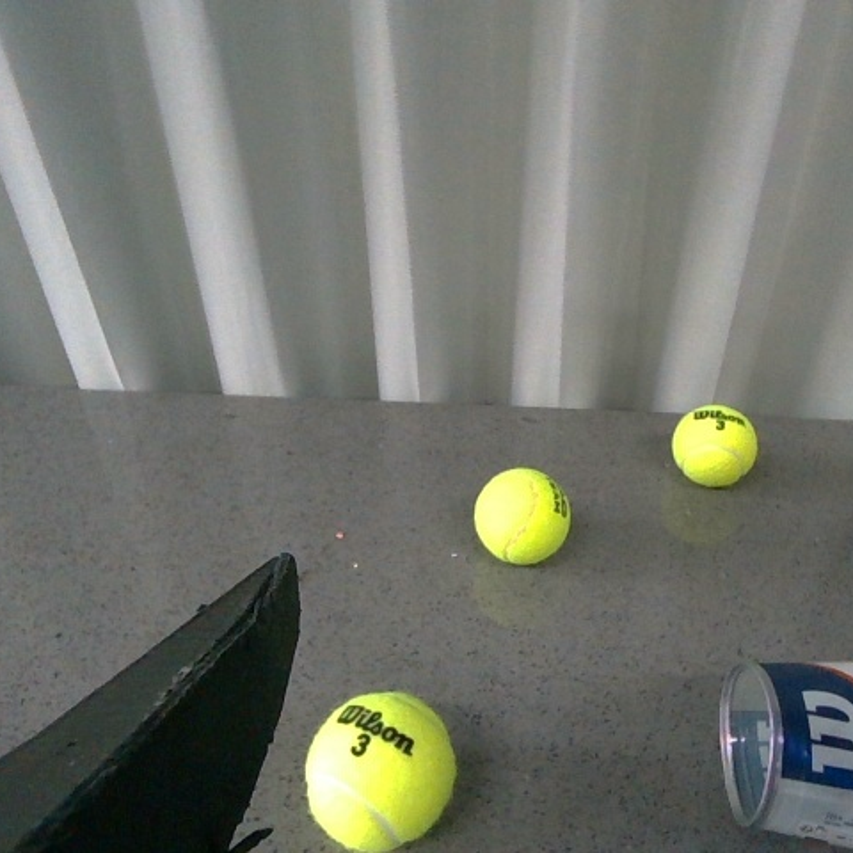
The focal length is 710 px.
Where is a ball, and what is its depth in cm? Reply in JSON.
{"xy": [521, 505], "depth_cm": 48.1}
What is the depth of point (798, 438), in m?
0.69
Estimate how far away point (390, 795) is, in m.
0.30
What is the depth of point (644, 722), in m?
0.40
